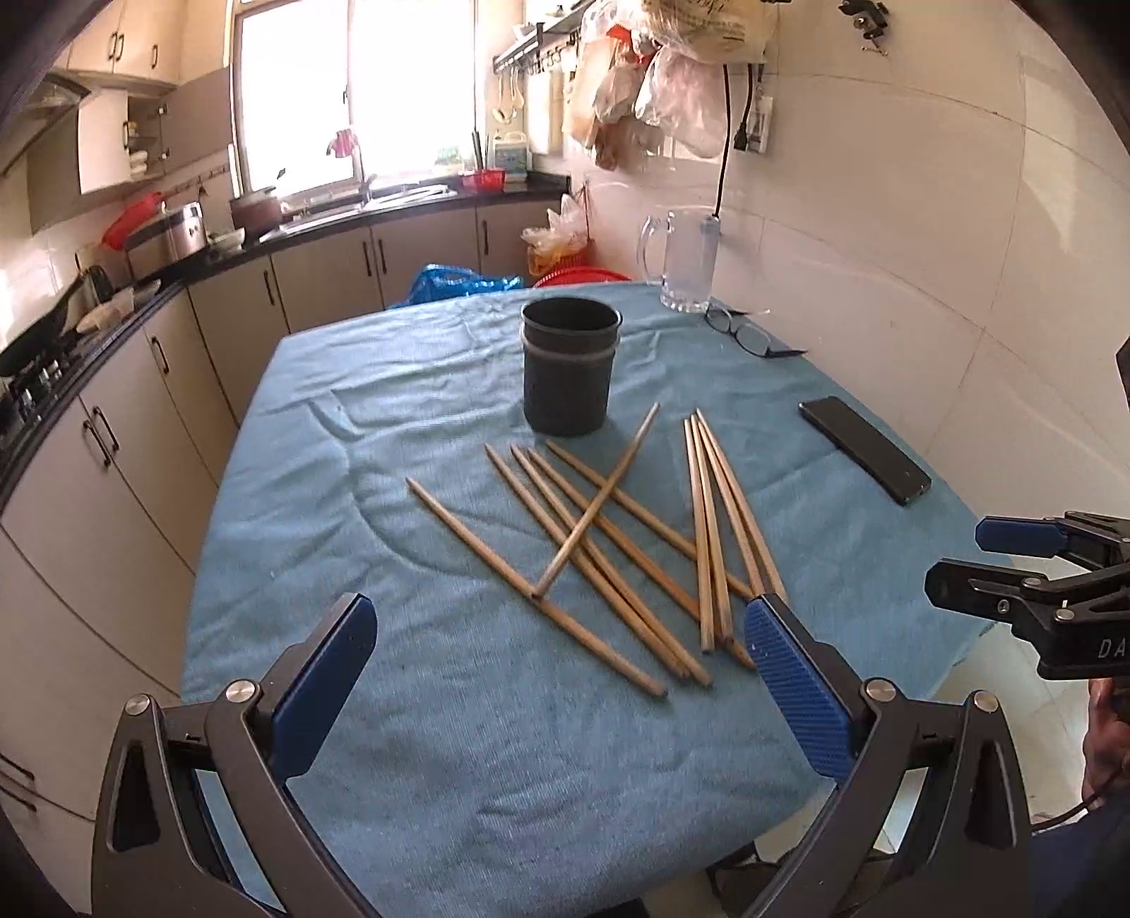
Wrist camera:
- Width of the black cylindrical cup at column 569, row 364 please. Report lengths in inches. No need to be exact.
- 3 in
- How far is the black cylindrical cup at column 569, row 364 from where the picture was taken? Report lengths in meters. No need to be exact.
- 0.32 m
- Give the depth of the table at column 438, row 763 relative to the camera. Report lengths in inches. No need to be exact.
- 7 in
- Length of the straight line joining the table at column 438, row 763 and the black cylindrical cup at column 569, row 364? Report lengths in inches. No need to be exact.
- 11 in
